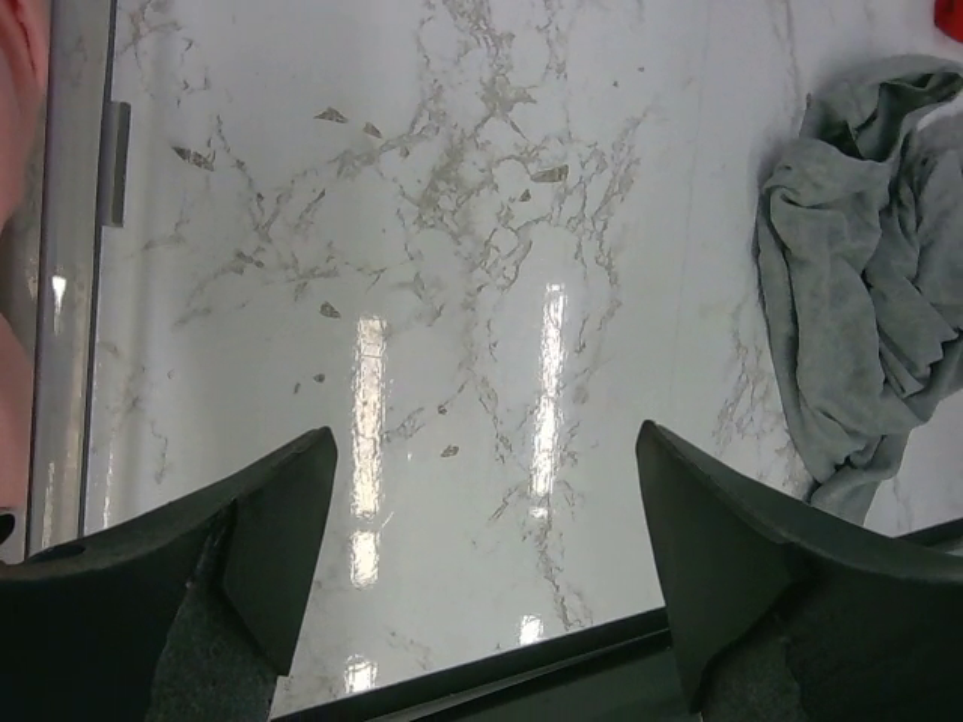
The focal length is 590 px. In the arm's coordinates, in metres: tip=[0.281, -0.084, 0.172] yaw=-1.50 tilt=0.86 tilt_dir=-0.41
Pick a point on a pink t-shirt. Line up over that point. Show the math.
Pink t-shirt: at (27, 75)
Where the gripper would land: (331, 361)
Gap right in the image: about -0.104 m
Gap up in the image: about 0.107 m
Image right, in the arm's axes = (cos(yaw), sin(yaw)) = (cos(-1.50), sin(-1.50)) = (0.071, -0.997)
Image up, in the arm's axes = (-sin(yaw), cos(yaw)) = (0.997, 0.071)
Move = gap right * image right + gap up * image up = -0.104 * (0.071, -0.997) + 0.107 * (0.997, 0.071) = (0.099, 0.111) m
Goal = tip + move = (0.281, -0.084) + (0.099, 0.111) = (0.380, 0.027) m
Distance to move = sqrt(0.099^2 + 0.111^2) = 0.149 m
Lined up to begin with (within 0.02 m)? 0.149 >= 0.02, so no
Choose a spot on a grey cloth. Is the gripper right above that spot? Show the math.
Grey cloth: at (861, 203)
Where the gripper would land: (331, 361)
Gap right in the image: about 0.398 m
Gap up in the image: about 0.096 m
Image right, in the arm's axes = (cos(yaw), sin(yaw)) = (cos(-1.50), sin(-1.50)) = (0.071, -0.997)
Image up, in the arm's axes = (-sin(yaw), cos(yaw)) = (0.997, 0.071)
Move = gap right * image right + gap up * image up = 0.398 * (0.071, -0.997) + 0.096 * (0.997, 0.071) = (0.124, -0.390) m
Goal = tip + move = (0.281, -0.084) + (0.124, -0.390) = (0.405, -0.474) m
Distance to move = sqrt(0.124^2 + (-0.390)^2) = 0.409 m
Lined up (within 0.02 m)? 0.409 >= 0.02, so no
